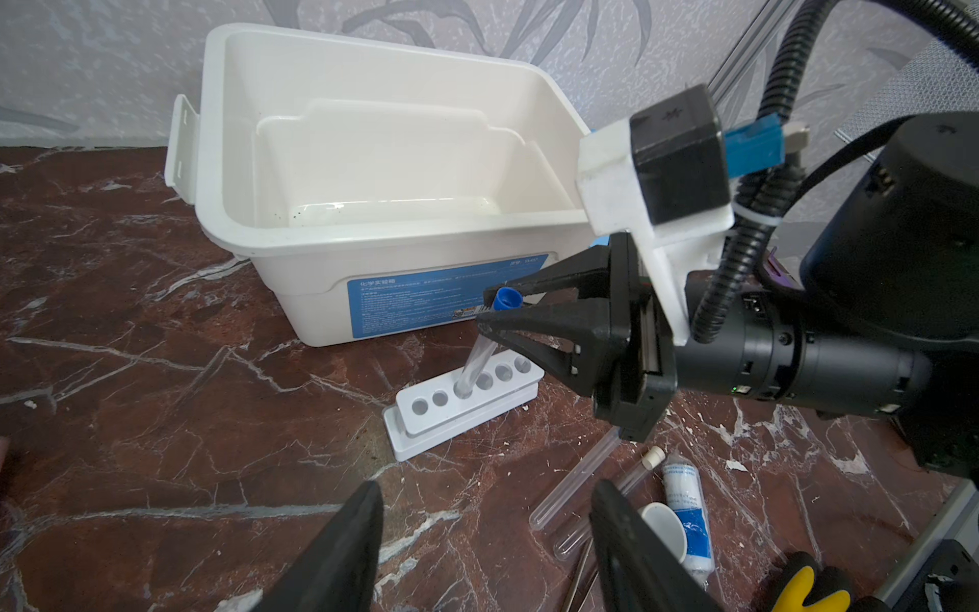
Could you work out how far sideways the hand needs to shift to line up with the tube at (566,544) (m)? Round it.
0.07 metres to the right.
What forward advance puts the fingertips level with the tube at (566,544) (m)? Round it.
0.12 metres.
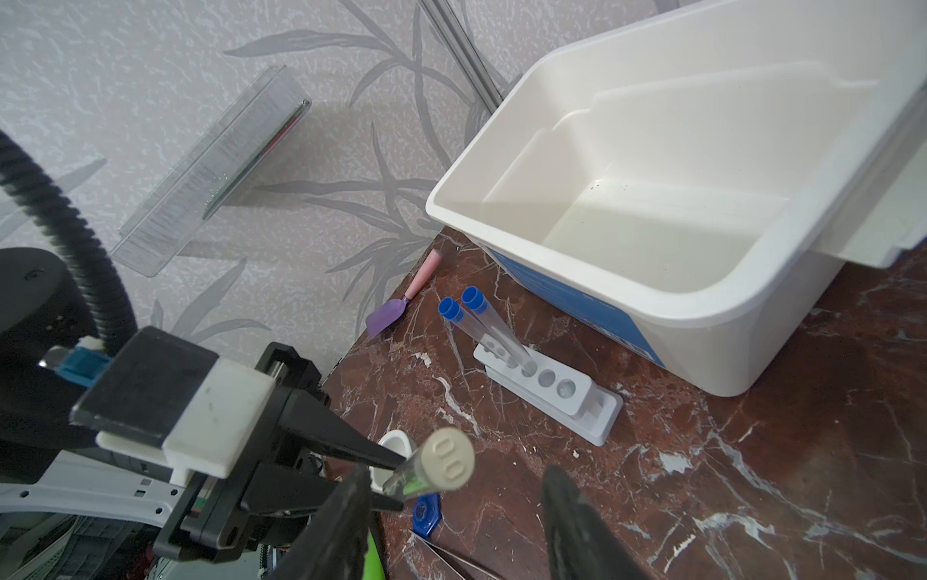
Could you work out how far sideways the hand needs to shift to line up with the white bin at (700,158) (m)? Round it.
0.26 metres to the right.
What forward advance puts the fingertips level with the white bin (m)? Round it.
0.29 metres.
